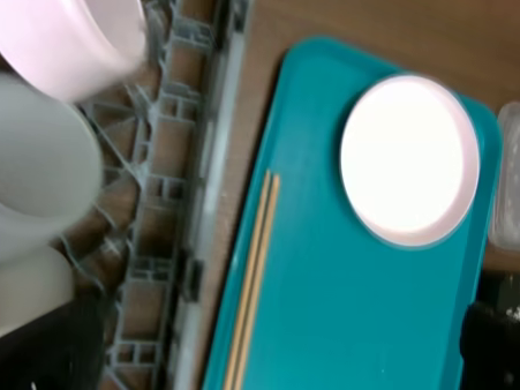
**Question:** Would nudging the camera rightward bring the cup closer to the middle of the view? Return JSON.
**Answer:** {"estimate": "no"}

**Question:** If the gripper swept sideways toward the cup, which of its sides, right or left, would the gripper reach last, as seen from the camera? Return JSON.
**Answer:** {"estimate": "left"}

